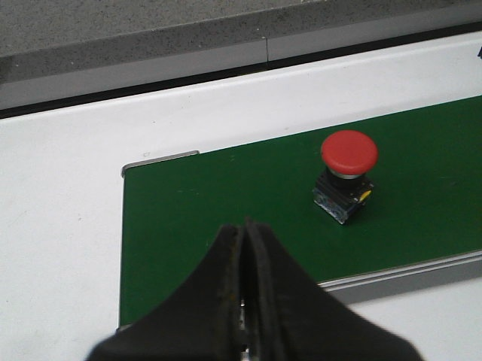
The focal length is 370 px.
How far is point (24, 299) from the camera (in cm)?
37.2
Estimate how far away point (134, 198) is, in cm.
34.9
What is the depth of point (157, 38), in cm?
47.2
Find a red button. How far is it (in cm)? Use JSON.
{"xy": [349, 150], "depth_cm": 24.8}
